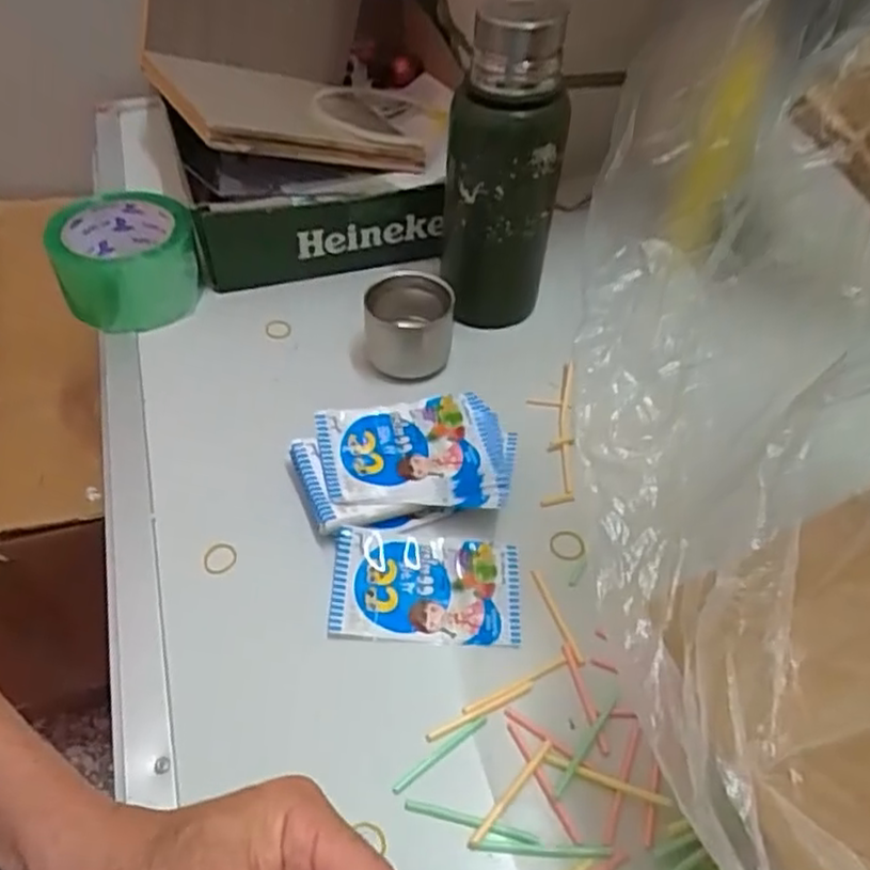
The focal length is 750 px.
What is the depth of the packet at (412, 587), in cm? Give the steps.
Opposite edges: (331, 580), (520, 594)
Real span ≈ 10.5 cm
Span in the image = √((520 - 331)² + (594 - 580)²) = 190 px
Depth = focal length × real span / span in the image = 750 × 10.5 / 190 = 41.4 cm
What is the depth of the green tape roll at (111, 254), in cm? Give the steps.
Opposite edges: (48, 260), (198, 260)
Real span ≈ 11.4 cm
Span in the image = 198 - 48 = 150 px
Depth = focal length × real span / span in the image = 750 × 11.4 / 150 = 57.0 cm
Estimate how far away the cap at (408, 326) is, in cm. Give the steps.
Opposite edges: (408, 270), (408, 382)
Real span ≈ 7.7 cm
Span in the image = 382 - 270 = 112 px
Depth = focal length × real span / span in the image = 750 × 7.7 / 112 = 51.6 cm
